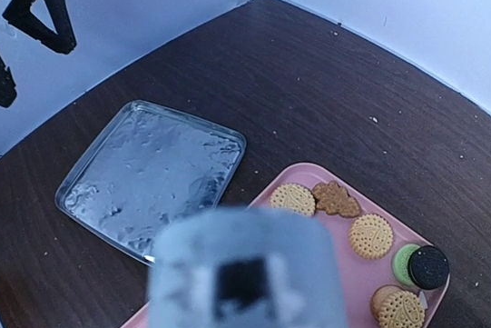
Operator: To bring the crinkled silver tray at (162, 164) to the middle of the view, should the image content be dragged left or right?
Robot: Right
Operator: Suppose a sheet of paper hides the photo's right half. Would most of the pink tray at (363, 275) be hidden?
Robot: Yes
Operator: Would lifting the pink tray at (363, 275) straight up in the picture leave it on the left side of the image?
Robot: No
Operator: If I add a logo on one half, which half makes it overlap the crinkled silver tray at (162, 164), right or left?
Robot: Left
